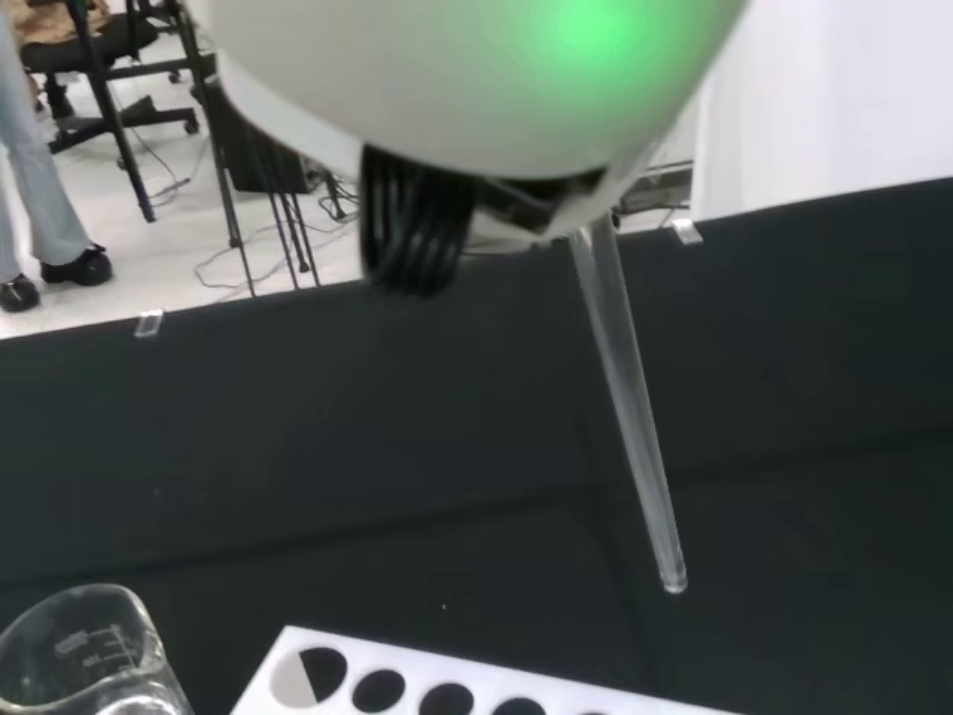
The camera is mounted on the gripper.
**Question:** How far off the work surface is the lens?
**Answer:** It's 0.384 m up.

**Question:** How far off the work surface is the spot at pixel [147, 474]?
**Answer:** It's 0.000 m up.

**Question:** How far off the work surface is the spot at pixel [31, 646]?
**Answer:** Its height is 0.082 m.

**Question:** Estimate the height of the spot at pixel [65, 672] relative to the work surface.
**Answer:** Its height is 0.058 m.

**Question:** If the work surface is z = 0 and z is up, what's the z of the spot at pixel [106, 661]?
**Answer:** Its height is 0.052 m.

